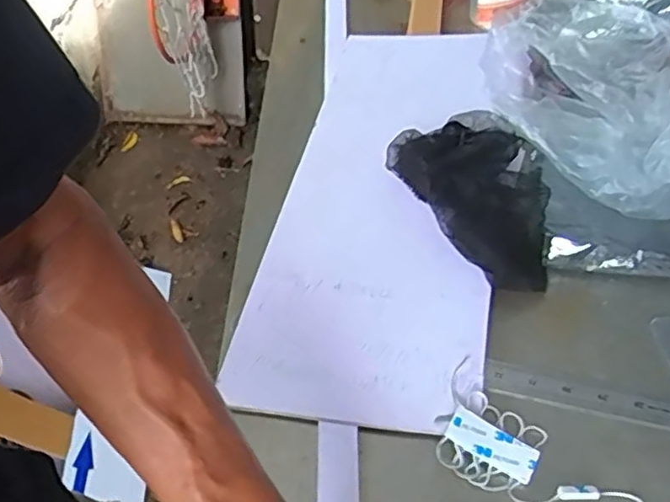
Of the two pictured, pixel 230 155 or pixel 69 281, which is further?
pixel 230 155

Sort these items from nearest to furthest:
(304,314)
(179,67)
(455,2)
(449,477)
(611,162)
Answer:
(449,477) → (304,314) → (611,162) → (455,2) → (179,67)

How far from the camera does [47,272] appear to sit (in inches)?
13.44

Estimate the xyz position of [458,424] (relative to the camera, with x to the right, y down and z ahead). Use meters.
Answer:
(0.087, 0.121, 0.457)

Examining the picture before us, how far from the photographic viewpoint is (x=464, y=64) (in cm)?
75.4

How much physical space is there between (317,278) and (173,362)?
234 mm

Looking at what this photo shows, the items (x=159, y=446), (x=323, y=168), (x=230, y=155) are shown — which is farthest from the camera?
(x=230, y=155)

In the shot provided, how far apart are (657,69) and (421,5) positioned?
0.396m

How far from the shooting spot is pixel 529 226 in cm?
59.2

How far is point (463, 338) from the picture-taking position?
519mm

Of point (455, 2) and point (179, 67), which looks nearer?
point (455, 2)

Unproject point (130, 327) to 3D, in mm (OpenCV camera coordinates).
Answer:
(-106, 40, 341)

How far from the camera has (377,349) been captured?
0.519m

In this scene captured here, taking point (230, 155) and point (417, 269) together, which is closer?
point (417, 269)

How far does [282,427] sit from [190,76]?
1.487 metres

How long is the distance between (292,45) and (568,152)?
461 mm

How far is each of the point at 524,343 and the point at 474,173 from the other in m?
0.157

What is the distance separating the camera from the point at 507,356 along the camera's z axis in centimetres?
51.8

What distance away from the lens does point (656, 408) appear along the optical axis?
478 mm

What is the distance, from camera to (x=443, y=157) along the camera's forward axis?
613mm

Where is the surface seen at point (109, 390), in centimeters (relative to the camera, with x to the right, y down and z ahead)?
(-11.7, 7.3, 34.0)

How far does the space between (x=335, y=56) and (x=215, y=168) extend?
1.163m

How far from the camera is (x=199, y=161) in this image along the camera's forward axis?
1985mm
